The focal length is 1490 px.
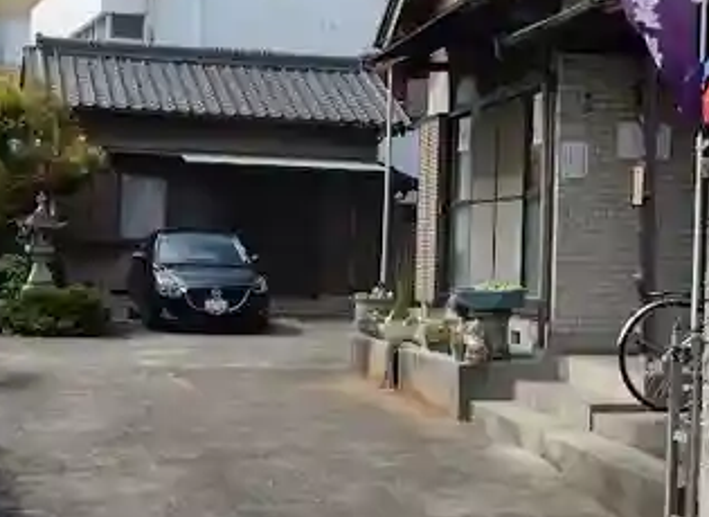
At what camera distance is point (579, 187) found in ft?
41.1

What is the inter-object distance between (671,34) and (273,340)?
12.0m

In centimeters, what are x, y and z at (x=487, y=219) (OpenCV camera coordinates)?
(131, -39, 1470)

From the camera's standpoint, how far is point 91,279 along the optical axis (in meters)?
24.9

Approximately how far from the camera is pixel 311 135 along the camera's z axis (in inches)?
1047

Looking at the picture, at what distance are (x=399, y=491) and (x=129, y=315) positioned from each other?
45.4 ft

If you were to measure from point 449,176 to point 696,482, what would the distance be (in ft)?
27.1

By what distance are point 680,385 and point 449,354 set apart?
16.6 feet

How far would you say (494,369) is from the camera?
12357mm

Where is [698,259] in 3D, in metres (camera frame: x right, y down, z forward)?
(1.87, 0.01, 8.04)

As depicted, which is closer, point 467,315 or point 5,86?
point 467,315

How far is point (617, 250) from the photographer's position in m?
12.6

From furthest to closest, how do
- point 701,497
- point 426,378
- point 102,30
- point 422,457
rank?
point 102,30 > point 426,378 > point 422,457 > point 701,497

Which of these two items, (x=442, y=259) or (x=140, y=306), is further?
(x=140, y=306)

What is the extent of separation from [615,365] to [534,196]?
2195mm

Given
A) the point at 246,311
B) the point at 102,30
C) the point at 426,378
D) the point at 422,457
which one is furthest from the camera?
the point at 102,30

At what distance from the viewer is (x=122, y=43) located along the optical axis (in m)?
27.6

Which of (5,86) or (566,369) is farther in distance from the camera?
(5,86)

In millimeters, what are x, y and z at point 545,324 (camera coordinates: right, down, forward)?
(1628, 564, 12666)

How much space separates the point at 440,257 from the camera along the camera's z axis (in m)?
16.0

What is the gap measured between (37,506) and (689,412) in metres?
3.94

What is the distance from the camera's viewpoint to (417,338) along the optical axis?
14311 mm

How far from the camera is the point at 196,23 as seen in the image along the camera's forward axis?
31.7 m
